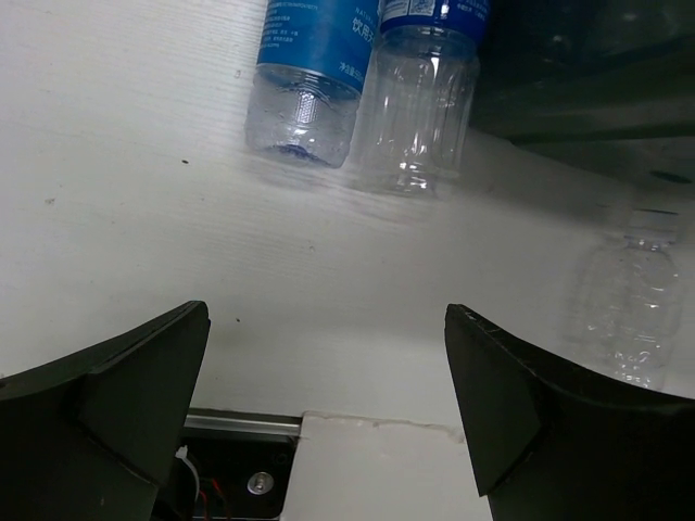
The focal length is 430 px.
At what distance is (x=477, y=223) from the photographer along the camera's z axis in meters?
0.322

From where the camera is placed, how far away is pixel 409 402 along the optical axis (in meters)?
0.345

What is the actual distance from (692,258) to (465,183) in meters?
0.227

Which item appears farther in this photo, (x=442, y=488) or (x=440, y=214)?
(x=442, y=488)

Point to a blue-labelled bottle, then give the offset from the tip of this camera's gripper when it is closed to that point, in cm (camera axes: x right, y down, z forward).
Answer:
(307, 75), offset (-1.1, -11.5, 7.2)

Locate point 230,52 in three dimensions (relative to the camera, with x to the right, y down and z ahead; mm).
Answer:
(-68, -133, 266)

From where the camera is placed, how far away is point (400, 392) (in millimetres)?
341

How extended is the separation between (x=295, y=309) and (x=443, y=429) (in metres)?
0.164

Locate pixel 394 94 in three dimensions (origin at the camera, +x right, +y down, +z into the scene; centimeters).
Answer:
(3.3, -10.1, 25.2)

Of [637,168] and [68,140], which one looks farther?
[637,168]

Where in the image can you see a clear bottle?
(418,104)

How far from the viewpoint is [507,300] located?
1.118 feet

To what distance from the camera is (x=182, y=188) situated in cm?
27.8

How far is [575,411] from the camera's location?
68 millimetres

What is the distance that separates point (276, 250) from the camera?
0.979 feet

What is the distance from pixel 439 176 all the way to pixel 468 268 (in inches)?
4.24

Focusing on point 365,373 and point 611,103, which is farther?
point 365,373

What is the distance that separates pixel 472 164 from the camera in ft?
1.020

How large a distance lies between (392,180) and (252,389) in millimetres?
183
